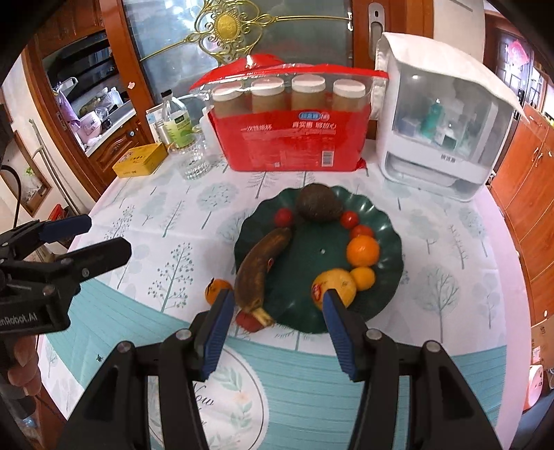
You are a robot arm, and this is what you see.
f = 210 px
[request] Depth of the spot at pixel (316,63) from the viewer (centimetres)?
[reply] ~38.2 centimetres
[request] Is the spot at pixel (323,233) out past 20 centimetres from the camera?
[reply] yes
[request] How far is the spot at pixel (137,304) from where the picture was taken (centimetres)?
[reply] ~29.0 centimetres
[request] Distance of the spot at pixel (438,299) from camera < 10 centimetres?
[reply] no
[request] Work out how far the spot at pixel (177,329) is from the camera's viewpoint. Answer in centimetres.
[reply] ~26.5 centimetres
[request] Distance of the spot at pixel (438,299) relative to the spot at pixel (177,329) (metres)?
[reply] ~0.391 metres
